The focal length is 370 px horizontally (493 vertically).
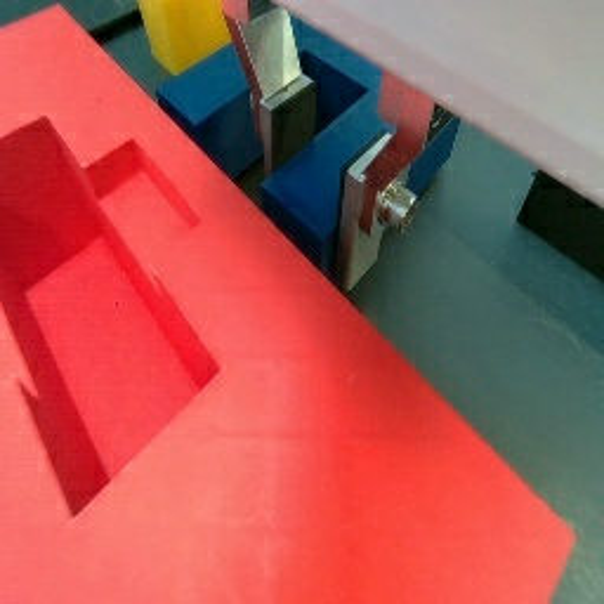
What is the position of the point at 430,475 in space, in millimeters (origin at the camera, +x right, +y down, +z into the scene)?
(25, 24, 68)

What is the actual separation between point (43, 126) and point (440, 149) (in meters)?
0.167

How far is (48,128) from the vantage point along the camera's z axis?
0.420 feet

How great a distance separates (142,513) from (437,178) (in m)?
0.176

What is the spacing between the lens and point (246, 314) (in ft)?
0.283

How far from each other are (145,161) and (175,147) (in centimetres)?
1.2

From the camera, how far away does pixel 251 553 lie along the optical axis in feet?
0.207

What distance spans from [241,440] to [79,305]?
0.107 meters

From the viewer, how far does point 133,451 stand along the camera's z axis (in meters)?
0.118

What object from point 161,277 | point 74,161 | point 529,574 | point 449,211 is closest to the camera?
point 529,574

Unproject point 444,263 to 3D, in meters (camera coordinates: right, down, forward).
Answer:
(0.066, -0.014, 0.163)

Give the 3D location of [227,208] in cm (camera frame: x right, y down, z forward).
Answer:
(-1.9, -2.0, 10.2)

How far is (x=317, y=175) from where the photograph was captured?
14.7 centimetres

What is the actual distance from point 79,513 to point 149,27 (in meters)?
0.242

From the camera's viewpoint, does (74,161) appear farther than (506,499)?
Yes

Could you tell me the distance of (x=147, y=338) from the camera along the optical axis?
13.8cm

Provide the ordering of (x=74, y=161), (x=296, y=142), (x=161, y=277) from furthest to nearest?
(x=296, y=142)
(x=74, y=161)
(x=161, y=277)

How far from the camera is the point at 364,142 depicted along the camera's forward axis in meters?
0.155

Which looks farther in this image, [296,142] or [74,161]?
[296,142]

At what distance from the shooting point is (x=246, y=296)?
0.290 feet

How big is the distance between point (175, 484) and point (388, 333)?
3.90 inches

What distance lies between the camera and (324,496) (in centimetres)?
6.7
